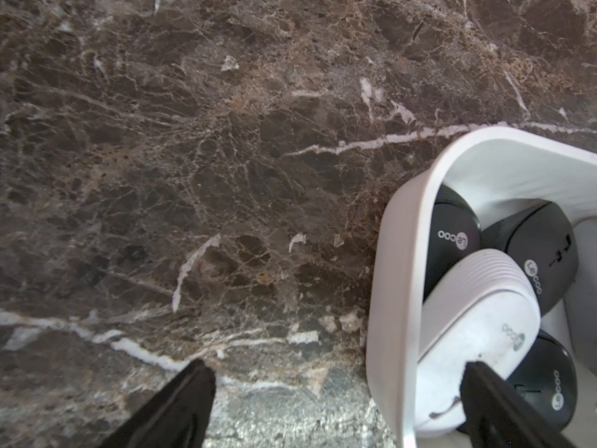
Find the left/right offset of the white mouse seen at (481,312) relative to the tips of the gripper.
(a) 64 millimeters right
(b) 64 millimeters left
(a) 64 millimeters right
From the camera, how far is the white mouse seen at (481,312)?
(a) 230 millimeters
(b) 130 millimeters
(b) 130 millimeters
